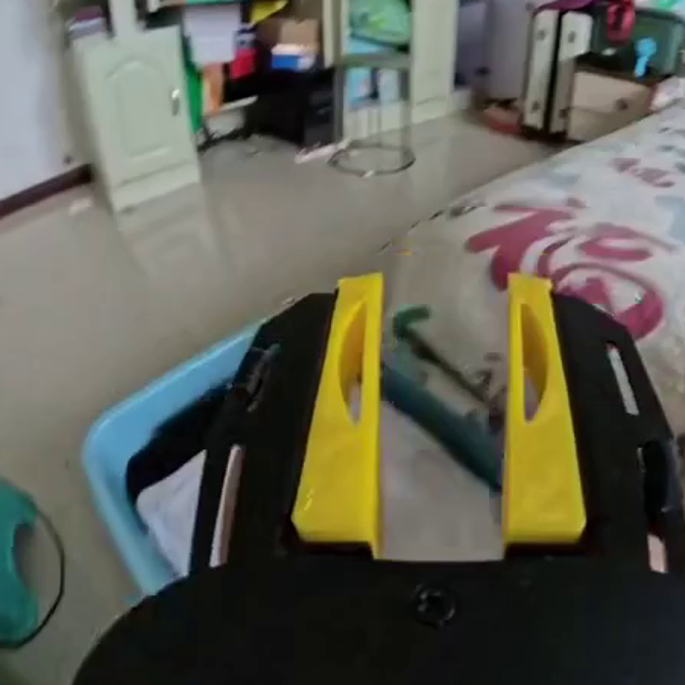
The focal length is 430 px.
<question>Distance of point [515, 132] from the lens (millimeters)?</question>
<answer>Around 2733 millimeters</answer>
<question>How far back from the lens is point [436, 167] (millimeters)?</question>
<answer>Around 2346 millimeters</answer>
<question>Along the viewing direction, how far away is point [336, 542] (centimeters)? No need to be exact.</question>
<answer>Around 7 centimeters</answer>
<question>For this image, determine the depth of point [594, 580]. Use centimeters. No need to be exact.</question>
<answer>Around 5 centimeters</answer>
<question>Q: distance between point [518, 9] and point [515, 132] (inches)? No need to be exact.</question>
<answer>Around 41 inches</answer>
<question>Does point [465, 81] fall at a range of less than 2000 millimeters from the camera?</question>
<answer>No</answer>
